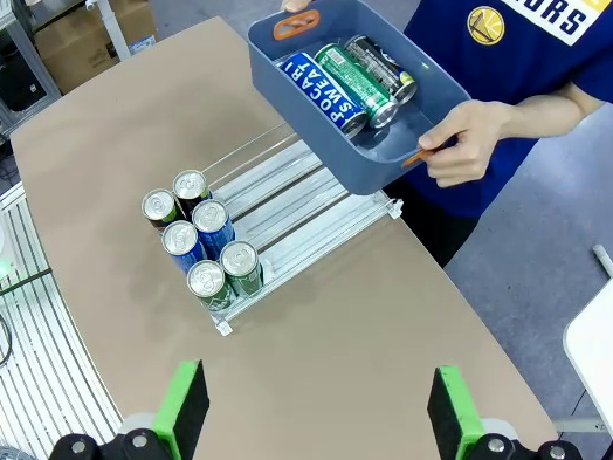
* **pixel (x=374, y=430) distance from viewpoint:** 0.609m
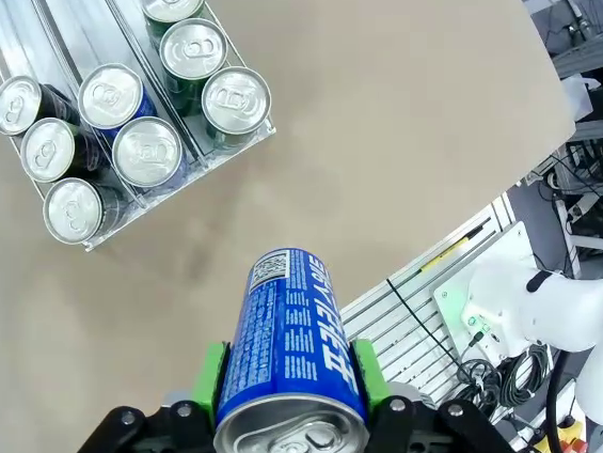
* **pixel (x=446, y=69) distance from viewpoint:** 0.473m
